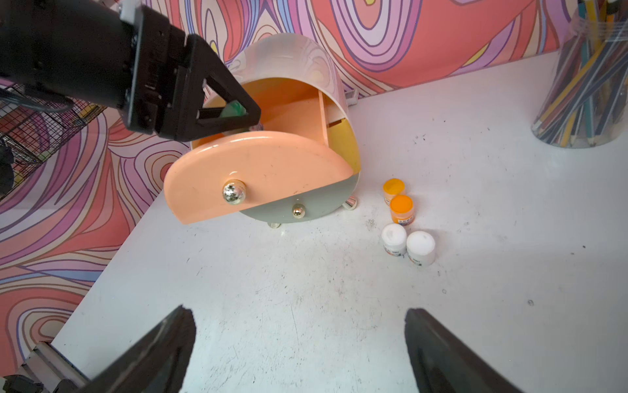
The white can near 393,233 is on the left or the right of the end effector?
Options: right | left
right
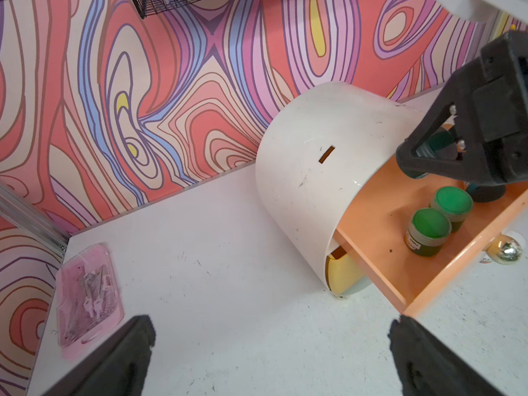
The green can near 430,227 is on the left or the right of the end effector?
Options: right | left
right
